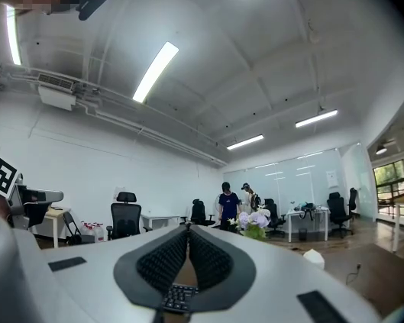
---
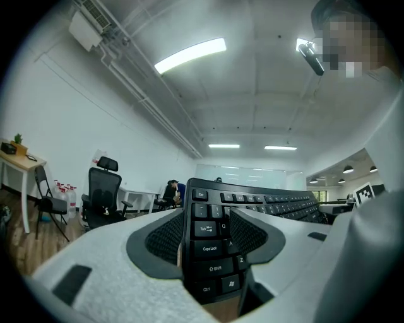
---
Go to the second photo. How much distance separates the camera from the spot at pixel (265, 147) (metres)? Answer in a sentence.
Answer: From the lens, the spot at pixel (265, 147) is about 3.03 m away.
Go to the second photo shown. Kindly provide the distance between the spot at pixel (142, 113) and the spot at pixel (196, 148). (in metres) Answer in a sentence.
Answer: Taking depth into account, the spot at pixel (142, 113) and the spot at pixel (196, 148) are 2.90 m apart.
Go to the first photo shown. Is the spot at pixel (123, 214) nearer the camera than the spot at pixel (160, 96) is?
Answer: Yes.
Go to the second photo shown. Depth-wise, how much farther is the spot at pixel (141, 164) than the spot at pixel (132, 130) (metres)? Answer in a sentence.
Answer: Taking the spot at pixel (132, 130) as the reference, the spot at pixel (141, 164) is farther away by 0.30 m.
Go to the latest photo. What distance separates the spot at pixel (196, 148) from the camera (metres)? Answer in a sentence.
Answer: The estimated depth of the spot at pixel (196, 148) from the camera is 4.72 m.
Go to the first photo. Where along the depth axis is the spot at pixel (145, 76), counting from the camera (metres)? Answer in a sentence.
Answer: Along the camera's viewing axis, the spot at pixel (145, 76) is 1.37 m out.
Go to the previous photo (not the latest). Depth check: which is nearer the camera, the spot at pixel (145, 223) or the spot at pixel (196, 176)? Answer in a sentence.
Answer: From the camera's viewpoint, the closer of the spot at pixel (145, 223) and the spot at pixel (196, 176) is the spot at pixel (145, 223).
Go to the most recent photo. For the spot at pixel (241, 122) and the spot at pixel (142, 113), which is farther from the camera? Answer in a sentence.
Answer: Measured from the camera, the farther of the spot at pixel (241, 122) and the spot at pixel (142, 113) is the spot at pixel (241, 122).
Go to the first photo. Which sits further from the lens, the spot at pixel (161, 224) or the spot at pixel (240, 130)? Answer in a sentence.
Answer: In terms of distance to the camera, between the spot at pixel (240, 130) and the spot at pixel (161, 224) the larger belongs to the spot at pixel (240, 130).
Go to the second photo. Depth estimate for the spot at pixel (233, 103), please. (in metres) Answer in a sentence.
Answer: Seen from the camera, the spot at pixel (233, 103) lies at a depth of 2.47 m.
